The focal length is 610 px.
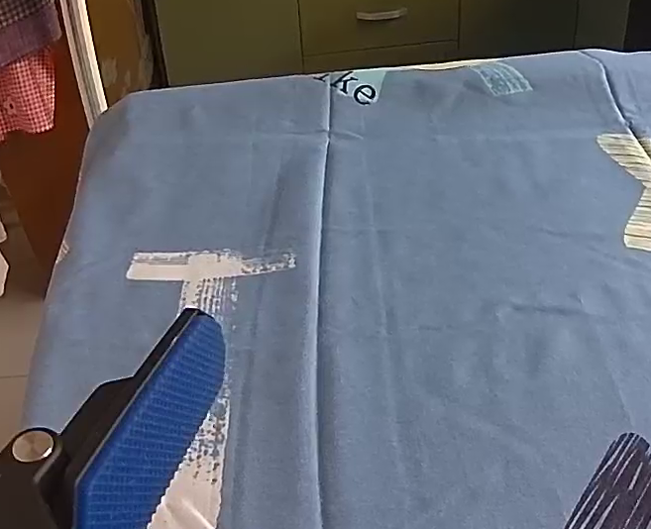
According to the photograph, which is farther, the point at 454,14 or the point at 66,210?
the point at 454,14

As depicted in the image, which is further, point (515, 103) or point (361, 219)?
point (515, 103)

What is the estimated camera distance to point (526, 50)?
174.2 cm

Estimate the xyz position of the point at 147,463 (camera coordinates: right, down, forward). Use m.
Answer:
(-0.030, 0.033, 0.093)

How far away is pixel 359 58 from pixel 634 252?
145.9 centimetres

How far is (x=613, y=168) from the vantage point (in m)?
0.44

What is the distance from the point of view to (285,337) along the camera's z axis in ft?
1.17

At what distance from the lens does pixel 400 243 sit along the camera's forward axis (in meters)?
0.41

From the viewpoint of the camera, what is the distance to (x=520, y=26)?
1685mm

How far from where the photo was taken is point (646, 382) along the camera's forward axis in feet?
0.97

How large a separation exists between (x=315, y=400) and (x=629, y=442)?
0.532 feet

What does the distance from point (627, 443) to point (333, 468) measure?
5.71 inches

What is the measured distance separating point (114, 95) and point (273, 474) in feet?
3.58

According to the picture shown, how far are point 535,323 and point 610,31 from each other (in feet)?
5.00

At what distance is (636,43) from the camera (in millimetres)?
1397

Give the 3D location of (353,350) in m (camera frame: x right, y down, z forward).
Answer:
(0.015, 0.048, 0.344)

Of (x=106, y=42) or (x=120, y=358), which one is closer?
(x=120, y=358)

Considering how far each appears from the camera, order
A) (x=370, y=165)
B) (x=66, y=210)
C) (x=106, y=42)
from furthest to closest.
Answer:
(x=66, y=210) > (x=106, y=42) > (x=370, y=165)

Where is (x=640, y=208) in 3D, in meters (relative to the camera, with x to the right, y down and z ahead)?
(0.229, -0.036, 0.403)

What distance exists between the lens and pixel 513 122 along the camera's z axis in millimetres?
505

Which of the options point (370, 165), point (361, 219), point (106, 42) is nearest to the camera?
point (361, 219)

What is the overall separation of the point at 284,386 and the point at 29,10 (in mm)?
949

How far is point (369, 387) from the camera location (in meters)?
0.32
